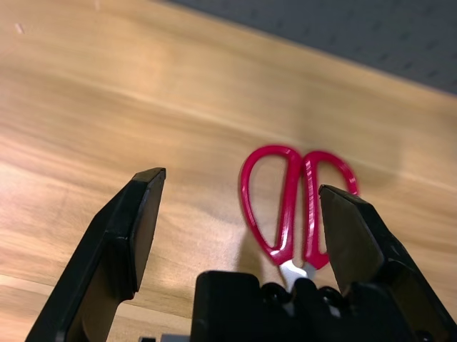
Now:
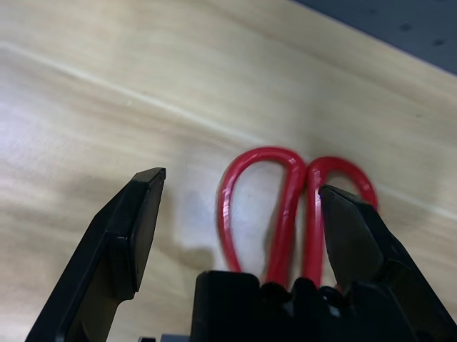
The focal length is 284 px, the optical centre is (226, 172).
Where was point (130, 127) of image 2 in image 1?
[172, 130]
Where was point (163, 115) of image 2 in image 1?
[195, 120]
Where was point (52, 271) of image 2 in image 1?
hidden
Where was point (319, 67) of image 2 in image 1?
[304, 83]
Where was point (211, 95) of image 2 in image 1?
[228, 106]
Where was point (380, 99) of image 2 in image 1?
[351, 102]
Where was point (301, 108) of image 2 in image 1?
[294, 111]
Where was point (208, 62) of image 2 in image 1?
[224, 84]
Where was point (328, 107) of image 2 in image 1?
[314, 109]
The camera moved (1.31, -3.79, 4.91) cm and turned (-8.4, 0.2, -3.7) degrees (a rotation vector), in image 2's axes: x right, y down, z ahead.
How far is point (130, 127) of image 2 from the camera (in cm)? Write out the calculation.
Same point in image 1: (172, 130)
Lens distortion: small
Corrected for the turn = (172, 130) rotated by (8.4, -0.2, 3.7) degrees = (173, 83)
Shift in y = 83 - 127 = -44 px
Pixels from centre = 83 - 172 = -89 px
Depth = (focal length * move down - pixels from centre * move ahead) / shift = (284 * (-3.79) - (-89) * 4.91) / (-44) = (-1076.36 - (-436.99)) / (-44) = -639.37 / (-44) = 14.5 cm
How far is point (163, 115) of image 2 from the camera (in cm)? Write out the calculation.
Same point in image 1: (195, 120)
Lens distortion: small
Corrected for the turn = (195, 120) rotated by (8.4, -0.2, 3.7) degrees = (198, 73)
Shift in y = 73 - 115 = -42 px
Pixels from centre = 73 - 172 = -99 px
Depth = (focal length * move down - pixels from centre * move ahead) / shift = (284 * (-3.79) - (-99) * 4.91) / (-42) = (-1076.36 - (-486.09)) / (-42) = -590.27 / (-42) = 14.1 cm
